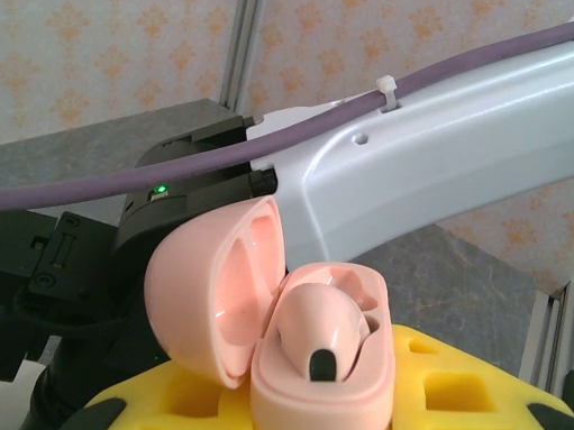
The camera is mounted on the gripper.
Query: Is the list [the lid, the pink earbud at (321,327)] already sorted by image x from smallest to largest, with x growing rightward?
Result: yes
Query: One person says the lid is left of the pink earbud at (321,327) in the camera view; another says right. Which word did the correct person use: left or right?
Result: left
